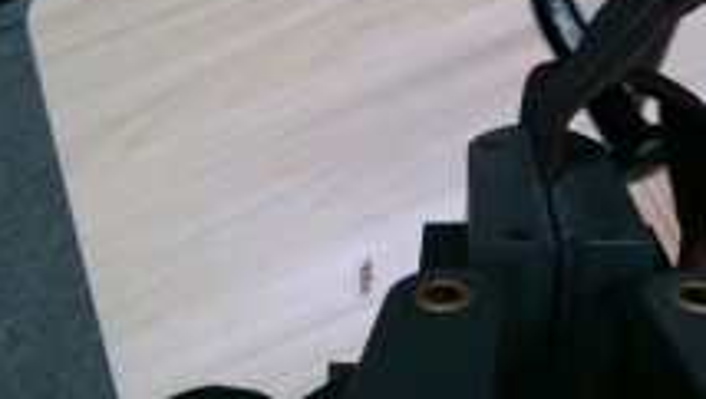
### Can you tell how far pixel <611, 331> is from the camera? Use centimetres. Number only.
8

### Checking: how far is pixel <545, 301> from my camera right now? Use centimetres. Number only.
8

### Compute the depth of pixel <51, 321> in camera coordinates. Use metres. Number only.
1.03

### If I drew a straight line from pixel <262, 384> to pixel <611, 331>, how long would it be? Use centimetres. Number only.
24

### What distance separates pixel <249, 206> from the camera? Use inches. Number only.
13

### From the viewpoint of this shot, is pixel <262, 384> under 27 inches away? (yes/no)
Yes.

